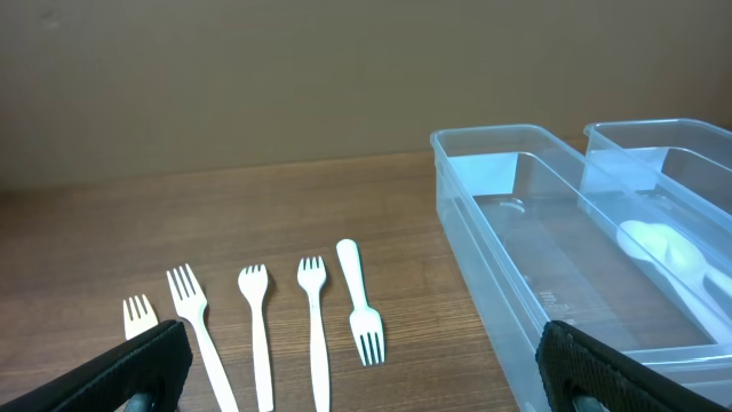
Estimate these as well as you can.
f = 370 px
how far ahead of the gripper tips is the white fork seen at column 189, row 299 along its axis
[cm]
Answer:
20.9 cm
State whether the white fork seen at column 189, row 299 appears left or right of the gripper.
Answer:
left
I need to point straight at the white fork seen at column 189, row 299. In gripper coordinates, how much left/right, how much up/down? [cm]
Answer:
left by 17.0 cm, down by 16.3 cm
